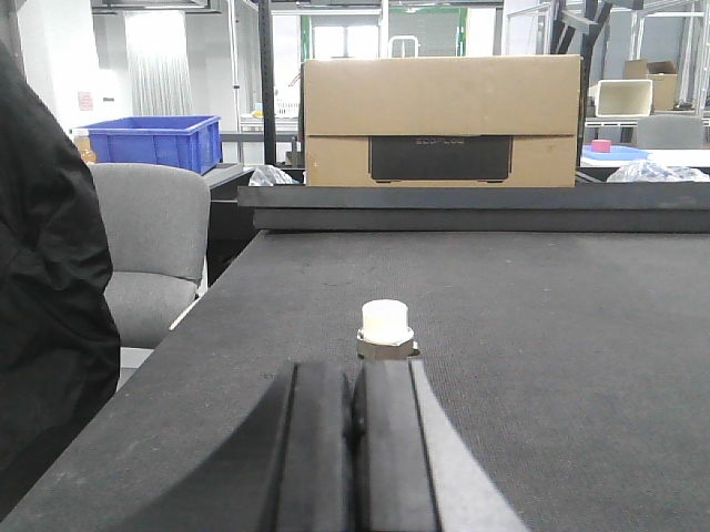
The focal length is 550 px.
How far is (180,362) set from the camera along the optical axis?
51.2 cm

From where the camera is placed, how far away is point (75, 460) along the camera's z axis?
382 millimetres

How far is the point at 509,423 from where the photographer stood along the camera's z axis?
40.2 centimetres

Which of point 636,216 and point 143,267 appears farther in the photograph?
point 143,267

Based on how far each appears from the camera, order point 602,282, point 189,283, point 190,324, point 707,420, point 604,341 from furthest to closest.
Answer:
point 189,283 > point 602,282 > point 190,324 > point 604,341 > point 707,420

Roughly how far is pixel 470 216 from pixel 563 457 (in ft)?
1.952

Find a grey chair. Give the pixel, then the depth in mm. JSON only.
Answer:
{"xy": [150, 254], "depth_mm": 1188}

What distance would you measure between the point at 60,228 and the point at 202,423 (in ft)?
1.299

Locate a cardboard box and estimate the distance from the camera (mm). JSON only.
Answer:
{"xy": [442, 121], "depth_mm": 912}

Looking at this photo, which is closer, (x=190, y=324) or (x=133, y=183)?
(x=190, y=324)

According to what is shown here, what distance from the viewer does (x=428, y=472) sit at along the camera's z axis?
0.076 meters

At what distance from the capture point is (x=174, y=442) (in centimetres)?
39.4

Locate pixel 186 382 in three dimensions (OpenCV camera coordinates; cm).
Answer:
(-13.5, 12.2, 47.4)

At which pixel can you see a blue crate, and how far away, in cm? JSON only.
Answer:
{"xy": [156, 139], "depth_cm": 154.2}

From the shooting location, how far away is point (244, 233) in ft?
4.552

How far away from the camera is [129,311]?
3.853 ft

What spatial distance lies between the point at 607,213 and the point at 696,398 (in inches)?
21.10

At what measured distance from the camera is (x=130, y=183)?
1.179 metres

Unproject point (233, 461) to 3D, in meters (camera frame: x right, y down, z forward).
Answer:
(-0.016, 0.032, 0.079)

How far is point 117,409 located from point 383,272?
39.2cm
